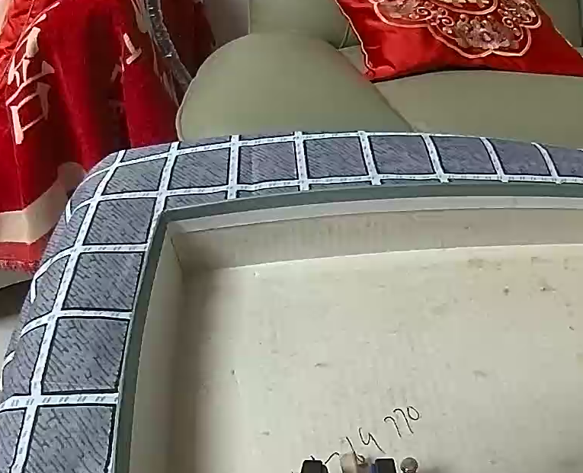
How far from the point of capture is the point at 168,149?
0.981ft

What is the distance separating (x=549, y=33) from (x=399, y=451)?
2.743 feet

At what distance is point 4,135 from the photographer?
0.65m

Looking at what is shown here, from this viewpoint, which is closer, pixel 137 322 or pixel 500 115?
pixel 137 322

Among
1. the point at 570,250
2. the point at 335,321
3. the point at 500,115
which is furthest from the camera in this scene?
the point at 500,115

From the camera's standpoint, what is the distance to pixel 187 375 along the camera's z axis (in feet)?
0.54

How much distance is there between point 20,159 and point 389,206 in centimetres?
60.7

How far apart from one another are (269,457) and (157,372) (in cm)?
4.7

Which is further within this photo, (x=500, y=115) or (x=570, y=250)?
(x=500, y=115)

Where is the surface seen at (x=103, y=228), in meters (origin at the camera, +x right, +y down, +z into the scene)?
(-0.100, -0.009, 0.238)

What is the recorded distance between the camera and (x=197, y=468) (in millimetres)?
136

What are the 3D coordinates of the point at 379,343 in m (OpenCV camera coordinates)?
(0.033, 0.040, 0.169)

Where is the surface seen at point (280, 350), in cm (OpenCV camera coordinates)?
(-0.4, 4.2, 17.1)

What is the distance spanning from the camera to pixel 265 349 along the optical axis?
6.74 inches

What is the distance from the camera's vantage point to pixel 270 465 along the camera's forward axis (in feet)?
0.45

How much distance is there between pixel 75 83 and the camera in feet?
1.97

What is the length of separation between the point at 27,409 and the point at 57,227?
0.490 ft

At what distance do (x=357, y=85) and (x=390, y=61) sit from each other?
134 millimetres

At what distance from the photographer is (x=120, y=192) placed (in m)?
0.26

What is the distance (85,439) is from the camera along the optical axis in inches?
5.85

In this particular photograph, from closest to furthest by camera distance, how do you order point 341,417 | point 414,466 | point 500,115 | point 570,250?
point 414,466 → point 341,417 → point 570,250 → point 500,115

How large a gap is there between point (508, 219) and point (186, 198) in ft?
0.55
